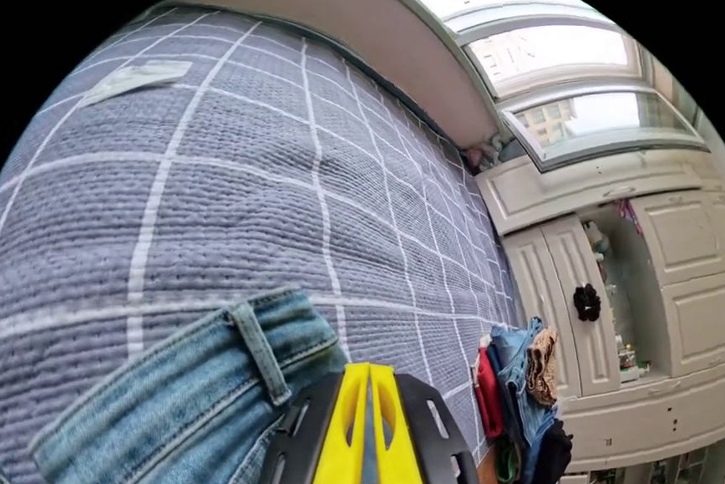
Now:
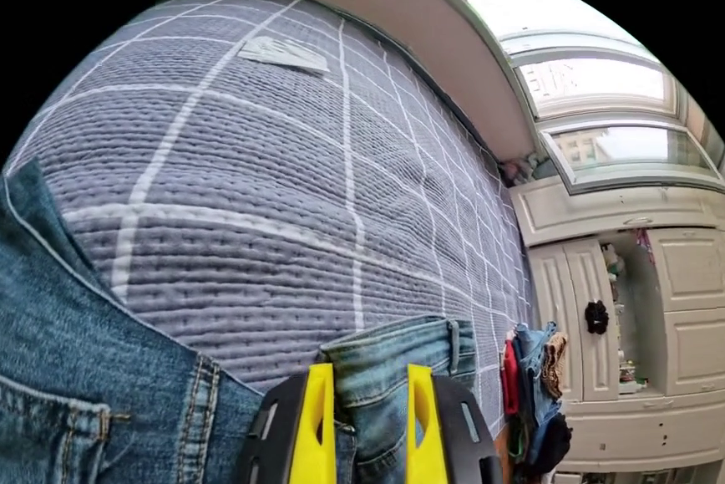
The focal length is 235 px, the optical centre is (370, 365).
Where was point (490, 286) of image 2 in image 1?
[452, 286]
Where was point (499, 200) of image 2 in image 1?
[464, 189]
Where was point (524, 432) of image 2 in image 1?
[515, 451]
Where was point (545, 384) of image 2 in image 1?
[533, 395]
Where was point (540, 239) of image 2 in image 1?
[515, 225]
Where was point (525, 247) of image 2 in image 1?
[499, 235]
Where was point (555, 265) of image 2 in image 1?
[534, 251]
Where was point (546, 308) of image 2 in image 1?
[530, 300]
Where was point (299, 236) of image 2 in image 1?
[54, 319]
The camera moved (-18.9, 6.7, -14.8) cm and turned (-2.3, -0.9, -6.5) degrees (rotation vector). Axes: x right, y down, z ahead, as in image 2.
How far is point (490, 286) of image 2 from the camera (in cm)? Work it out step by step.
In image 1: (452, 286)
Lens distortion: too large to triangulate
Depth ≈ 90.2 cm
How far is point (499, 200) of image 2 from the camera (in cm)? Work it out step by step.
In image 1: (464, 189)
Lens distortion: too large to triangulate
Depth ≈ 150.1 cm
